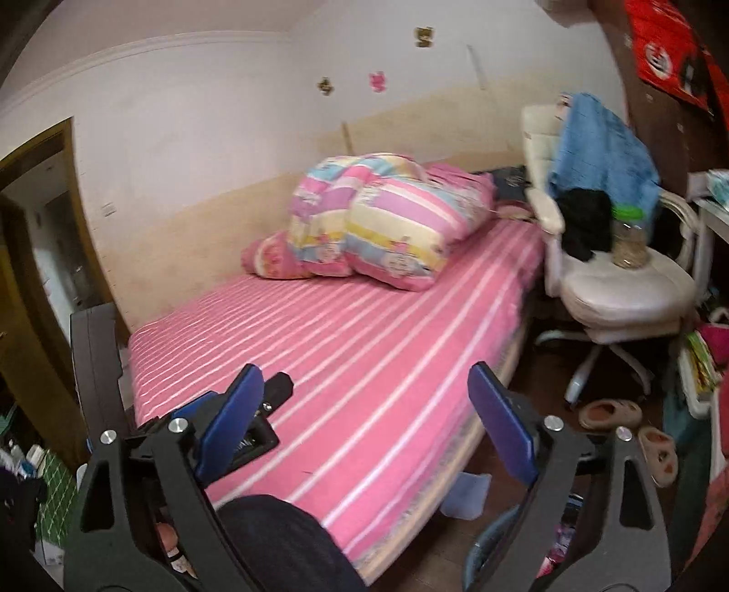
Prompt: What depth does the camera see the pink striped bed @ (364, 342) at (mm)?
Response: Somewhere near 648 mm.

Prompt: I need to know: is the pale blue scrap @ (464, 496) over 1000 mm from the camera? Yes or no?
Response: no

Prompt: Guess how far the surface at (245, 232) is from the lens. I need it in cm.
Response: Its depth is about 200.2 cm.

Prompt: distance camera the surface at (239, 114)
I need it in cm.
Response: 177.7 cm.

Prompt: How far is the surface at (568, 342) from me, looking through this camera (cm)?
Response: About 102.9 cm from the camera.

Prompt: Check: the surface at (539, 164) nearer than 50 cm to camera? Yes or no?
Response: no

